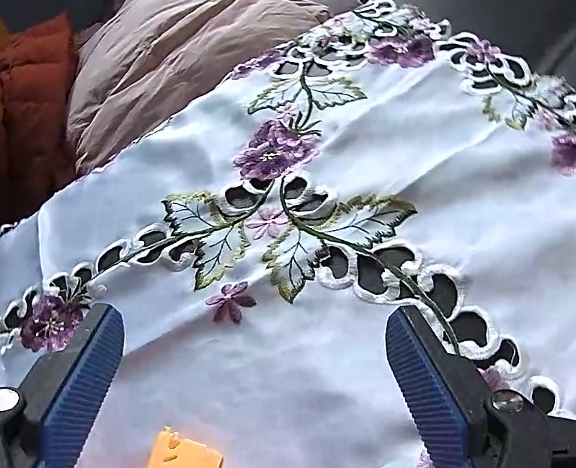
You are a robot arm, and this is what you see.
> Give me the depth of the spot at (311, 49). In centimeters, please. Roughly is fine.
40 cm
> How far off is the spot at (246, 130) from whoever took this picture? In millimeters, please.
351 mm
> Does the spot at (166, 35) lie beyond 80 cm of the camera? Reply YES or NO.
NO
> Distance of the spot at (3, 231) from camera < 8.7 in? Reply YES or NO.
NO
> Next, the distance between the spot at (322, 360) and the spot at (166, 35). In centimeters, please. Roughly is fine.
44 cm
